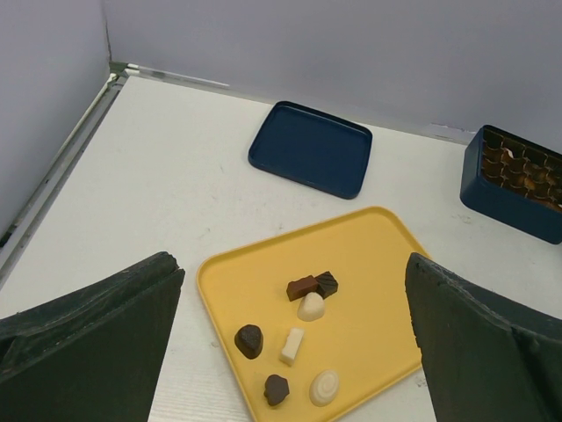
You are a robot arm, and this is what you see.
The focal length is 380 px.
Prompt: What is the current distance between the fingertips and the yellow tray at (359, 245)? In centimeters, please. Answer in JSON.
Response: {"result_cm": 39.3}

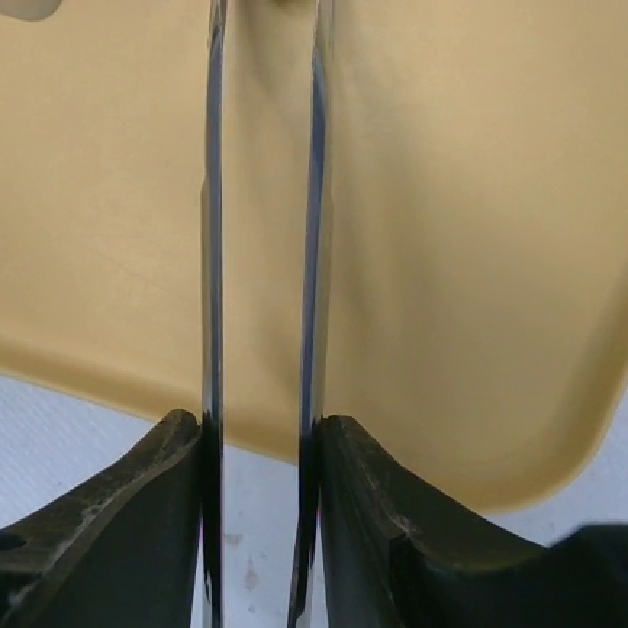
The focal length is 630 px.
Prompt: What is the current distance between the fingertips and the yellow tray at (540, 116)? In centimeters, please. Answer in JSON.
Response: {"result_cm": 10.9}

